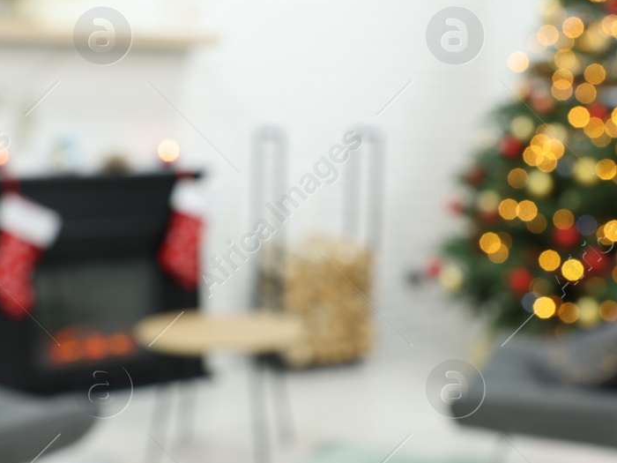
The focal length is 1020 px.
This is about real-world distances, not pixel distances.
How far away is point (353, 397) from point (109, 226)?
4.31ft

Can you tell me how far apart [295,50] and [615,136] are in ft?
5.54

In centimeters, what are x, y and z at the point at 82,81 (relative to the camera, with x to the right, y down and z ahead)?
(-101, -67, 452)

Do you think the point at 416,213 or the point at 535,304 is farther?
the point at 416,213

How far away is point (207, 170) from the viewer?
4.78 metres

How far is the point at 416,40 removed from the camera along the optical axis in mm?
5610

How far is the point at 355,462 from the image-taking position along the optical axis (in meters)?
3.61

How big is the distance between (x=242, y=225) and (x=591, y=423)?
2.54 metres

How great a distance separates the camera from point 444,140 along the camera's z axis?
19.0ft

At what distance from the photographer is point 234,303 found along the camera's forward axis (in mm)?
5101

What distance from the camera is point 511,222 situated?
4508 millimetres

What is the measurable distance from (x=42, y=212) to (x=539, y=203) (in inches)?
83.3

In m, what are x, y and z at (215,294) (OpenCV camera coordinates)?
(-0.46, 0.31, 5.03)

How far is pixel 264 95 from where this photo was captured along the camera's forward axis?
509cm

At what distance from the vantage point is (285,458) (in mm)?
3706

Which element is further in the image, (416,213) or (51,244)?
(416,213)

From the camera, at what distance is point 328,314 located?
4931 millimetres

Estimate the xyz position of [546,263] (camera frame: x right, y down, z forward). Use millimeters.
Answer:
(1009, 134, 4382)

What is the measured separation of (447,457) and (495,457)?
0.49 metres

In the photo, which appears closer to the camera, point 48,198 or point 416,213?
point 48,198

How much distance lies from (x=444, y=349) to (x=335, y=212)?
0.95m
